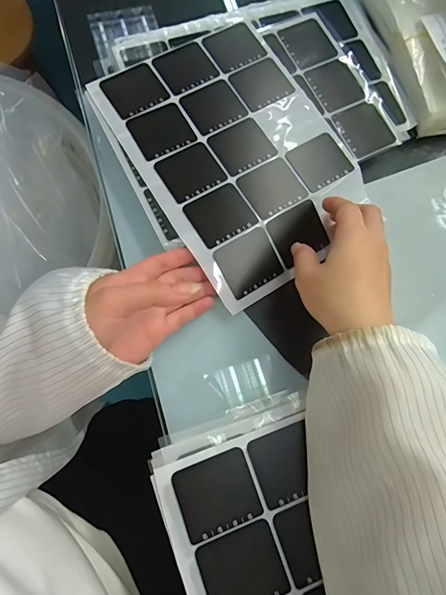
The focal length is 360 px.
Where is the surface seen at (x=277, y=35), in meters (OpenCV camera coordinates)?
(0.059, -0.285, 0.387)

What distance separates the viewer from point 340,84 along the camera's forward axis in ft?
1.240

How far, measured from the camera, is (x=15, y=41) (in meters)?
0.759

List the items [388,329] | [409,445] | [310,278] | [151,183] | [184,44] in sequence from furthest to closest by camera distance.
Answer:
[184,44] > [151,183] > [310,278] > [388,329] > [409,445]

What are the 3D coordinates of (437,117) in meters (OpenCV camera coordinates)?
(0.219, -0.183, 0.364)

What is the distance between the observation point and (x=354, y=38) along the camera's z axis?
1.296 ft

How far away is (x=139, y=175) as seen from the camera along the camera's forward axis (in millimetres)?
334

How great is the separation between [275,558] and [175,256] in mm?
244

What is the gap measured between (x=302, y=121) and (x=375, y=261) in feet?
0.624

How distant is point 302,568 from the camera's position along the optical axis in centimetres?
25.0

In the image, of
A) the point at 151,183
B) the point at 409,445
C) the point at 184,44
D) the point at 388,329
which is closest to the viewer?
the point at 409,445

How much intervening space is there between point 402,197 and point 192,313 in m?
0.255

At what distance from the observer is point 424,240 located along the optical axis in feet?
1.218

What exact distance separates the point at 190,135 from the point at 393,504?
1.091 ft

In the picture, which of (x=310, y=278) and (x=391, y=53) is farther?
(x=391, y=53)

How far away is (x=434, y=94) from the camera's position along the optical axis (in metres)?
0.355

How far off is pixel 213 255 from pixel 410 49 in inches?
11.91

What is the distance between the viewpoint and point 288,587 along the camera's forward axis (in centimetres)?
24.7

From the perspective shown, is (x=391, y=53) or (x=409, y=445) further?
(x=391, y=53)

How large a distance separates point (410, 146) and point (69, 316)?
0.398 meters

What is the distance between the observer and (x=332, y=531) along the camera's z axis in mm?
235

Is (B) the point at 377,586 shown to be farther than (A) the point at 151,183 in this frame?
No

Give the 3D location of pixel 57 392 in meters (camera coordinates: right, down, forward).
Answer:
(-0.115, 0.066, 0.248)
